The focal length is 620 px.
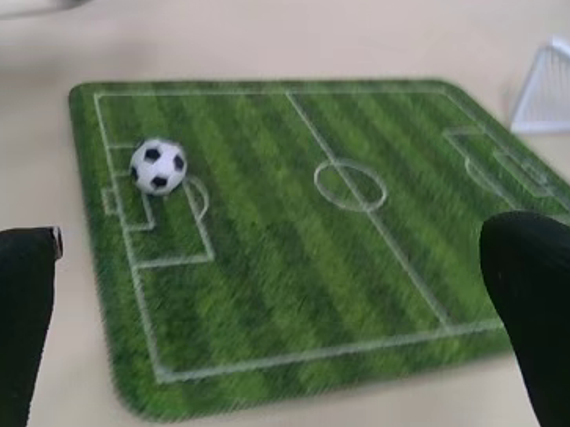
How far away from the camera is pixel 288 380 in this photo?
0.646ft

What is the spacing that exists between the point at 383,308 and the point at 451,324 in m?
0.025

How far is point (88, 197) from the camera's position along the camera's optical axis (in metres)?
0.250

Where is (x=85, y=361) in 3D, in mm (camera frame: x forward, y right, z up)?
(190, -62, -46)

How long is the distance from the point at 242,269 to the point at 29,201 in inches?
3.56

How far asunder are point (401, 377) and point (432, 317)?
32 mm

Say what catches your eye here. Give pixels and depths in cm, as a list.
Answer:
- ball (160, 164): 24.8 cm

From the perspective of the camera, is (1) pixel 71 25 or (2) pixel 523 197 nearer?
(2) pixel 523 197

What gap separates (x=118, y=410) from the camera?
0.179 m

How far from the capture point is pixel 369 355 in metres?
0.211

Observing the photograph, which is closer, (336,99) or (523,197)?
(523,197)

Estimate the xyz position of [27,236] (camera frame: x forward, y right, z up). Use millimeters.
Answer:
(89, -38, -3)

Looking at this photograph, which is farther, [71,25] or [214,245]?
[71,25]

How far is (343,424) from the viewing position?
7.45 inches

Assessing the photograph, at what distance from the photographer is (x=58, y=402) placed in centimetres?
17.7

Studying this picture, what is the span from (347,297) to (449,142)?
5.61 inches

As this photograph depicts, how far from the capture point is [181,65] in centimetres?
35.6

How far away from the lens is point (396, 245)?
260 millimetres
